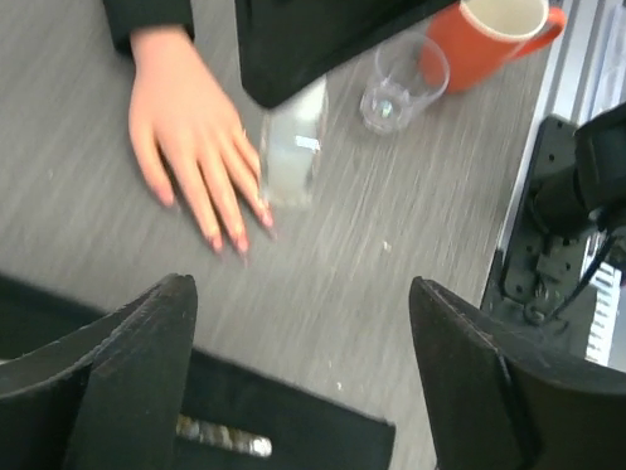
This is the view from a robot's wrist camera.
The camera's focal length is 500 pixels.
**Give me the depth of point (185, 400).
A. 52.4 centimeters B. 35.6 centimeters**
B

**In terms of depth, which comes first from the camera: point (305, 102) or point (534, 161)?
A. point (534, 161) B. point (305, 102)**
B

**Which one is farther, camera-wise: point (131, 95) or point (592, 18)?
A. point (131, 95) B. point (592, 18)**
B

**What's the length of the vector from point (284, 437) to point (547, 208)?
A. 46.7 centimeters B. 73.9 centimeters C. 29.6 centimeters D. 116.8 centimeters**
C

